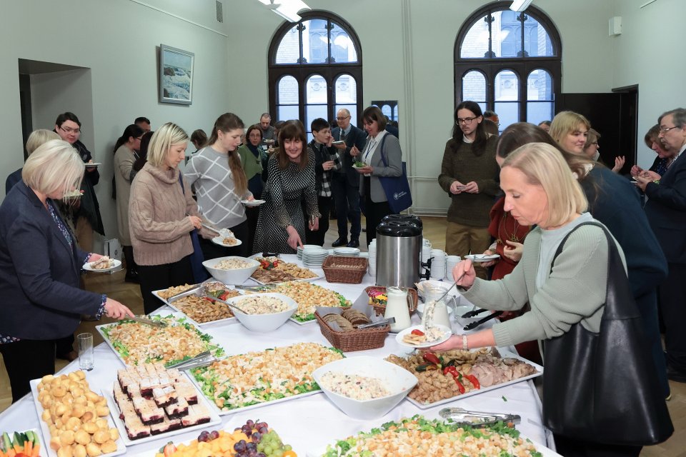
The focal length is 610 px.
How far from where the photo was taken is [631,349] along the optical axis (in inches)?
57.0

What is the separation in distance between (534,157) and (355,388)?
0.74 m

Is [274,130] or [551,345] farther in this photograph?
[274,130]

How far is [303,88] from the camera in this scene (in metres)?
9.66

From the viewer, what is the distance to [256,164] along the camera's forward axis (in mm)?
5980

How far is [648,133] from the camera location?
15.4 feet

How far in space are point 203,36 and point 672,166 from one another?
6.93m

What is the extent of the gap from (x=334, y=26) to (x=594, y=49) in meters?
3.86

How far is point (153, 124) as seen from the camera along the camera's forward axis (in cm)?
729

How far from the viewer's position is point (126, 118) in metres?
6.83

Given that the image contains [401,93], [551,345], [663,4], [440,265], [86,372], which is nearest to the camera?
[551,345]

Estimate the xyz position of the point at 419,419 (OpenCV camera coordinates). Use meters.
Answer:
(0.19, 0.46, 1.48)

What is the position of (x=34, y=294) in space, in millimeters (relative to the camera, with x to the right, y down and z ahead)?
(-1028, 220, 2035)

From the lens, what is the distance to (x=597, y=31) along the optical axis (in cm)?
880

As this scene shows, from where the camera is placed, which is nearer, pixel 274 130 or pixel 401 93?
pixel 274 130

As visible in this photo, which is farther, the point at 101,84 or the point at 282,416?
the point at 101,84

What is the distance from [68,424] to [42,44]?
5.05 meters

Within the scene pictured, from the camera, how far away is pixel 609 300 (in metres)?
1.45

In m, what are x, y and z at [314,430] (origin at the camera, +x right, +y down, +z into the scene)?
(-0.07, 0.50, 1.52)

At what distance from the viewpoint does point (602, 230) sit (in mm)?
1474

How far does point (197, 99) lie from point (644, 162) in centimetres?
591

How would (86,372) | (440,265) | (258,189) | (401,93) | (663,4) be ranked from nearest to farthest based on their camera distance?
1. (86,372)
2. (440,265)
3. (258,189)
4. (663,4)
5. (401,93)

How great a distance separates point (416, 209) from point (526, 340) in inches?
322
